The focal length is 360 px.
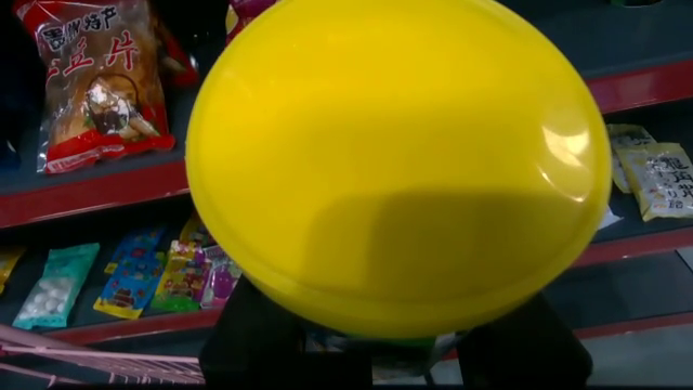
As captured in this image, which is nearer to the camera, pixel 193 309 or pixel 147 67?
pixel 147 67

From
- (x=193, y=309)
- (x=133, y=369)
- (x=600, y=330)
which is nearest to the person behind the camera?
(x=133, y=369)

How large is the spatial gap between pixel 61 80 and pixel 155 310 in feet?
1.621

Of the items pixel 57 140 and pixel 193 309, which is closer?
pixel 57 140

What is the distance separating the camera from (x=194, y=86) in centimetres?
52.7

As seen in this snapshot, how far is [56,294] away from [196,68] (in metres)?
0.706

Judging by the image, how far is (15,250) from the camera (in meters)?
0.934

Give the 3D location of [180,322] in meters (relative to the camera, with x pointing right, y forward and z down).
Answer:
(-0.356, 0.746, 0.257)

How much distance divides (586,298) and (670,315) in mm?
207

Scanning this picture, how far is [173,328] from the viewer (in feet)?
2.467

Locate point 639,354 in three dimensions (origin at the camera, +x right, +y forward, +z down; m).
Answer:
(0.821, 0.991, 0.430)

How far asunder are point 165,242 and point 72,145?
45.1 cm

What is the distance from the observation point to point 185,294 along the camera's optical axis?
2.446 ft

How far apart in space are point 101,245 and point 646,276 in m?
1.534

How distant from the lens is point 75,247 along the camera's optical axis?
35.71 inches

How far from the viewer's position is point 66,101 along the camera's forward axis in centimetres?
43.6

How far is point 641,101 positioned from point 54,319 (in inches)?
45.86

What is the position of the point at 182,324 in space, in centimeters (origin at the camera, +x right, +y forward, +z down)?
(-35.4, 75.0, 26.2)

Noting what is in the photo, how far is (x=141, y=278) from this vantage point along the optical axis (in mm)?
787

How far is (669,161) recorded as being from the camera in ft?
2.477

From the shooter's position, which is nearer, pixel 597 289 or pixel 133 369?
pixel 133 369

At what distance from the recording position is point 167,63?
0.516 metres

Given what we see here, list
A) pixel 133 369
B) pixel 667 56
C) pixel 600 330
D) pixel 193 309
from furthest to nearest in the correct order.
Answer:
pixel 600 330, pixel 193 309, pixel 133 369, pixel 667 56
